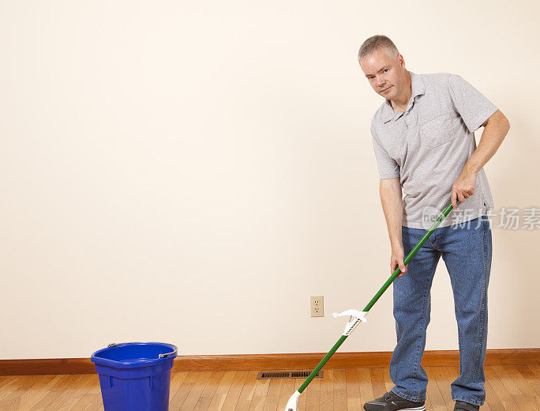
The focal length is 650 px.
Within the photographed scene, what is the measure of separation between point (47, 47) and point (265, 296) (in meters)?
1.53

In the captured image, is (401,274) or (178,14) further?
(178,14)

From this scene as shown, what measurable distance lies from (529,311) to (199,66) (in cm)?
190

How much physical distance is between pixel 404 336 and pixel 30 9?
86.6 inches

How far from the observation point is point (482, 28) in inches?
114

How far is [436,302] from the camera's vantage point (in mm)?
3022

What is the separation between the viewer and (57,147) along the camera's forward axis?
121 inches

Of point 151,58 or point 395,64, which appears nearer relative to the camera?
point 395,64

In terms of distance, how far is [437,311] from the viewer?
9.94 ft

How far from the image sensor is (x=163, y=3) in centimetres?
298

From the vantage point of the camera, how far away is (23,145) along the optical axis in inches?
122

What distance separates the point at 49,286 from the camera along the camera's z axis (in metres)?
3.14

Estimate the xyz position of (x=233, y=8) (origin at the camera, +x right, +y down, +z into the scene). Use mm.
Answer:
(-165, -885, 2955)

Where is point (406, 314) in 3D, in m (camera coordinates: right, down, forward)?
(0.51, 0.41, 2.43)

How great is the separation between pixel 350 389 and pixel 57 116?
5.96 feet

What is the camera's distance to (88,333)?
3136mm

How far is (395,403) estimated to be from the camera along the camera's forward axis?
2.44m

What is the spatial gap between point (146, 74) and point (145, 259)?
860mm

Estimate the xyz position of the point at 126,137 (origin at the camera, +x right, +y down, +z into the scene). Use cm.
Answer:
(-67, -31, 305)

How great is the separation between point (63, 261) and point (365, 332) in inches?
58.0

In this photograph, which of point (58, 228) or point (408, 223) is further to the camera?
point (58, 228)
